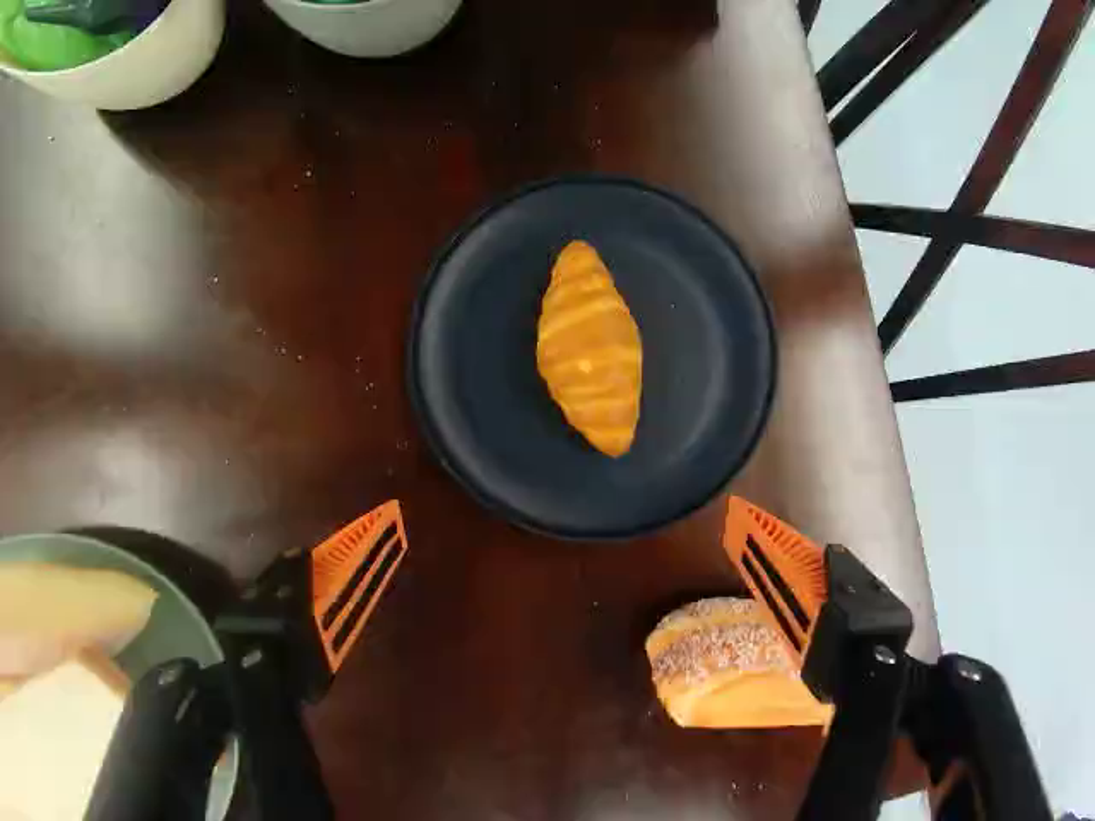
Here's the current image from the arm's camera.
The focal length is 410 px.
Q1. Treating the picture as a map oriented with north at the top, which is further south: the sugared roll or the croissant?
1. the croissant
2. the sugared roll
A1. 2.

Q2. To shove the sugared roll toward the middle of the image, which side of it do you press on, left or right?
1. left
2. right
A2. 2.

